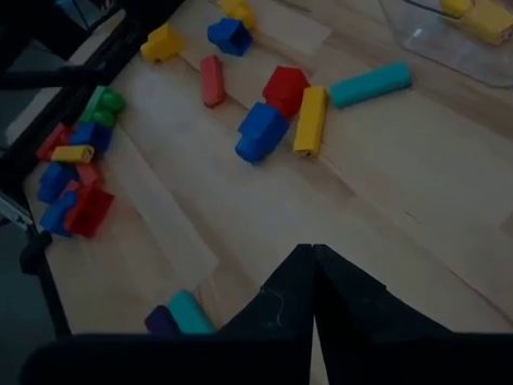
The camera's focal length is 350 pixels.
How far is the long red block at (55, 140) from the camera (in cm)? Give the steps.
True size: about 6.8 cm
Endpoints: (38, 158), (71, 126)
Size in the image = sqrt((71 - 38)^2 + (158 - 126)^2) = 46 px
Depth = focal length * true size / size in the image = 350 * 6.8 / 46 = 51.7 cm
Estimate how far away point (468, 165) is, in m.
0.287
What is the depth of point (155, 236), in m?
0.410
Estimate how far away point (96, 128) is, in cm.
50.5
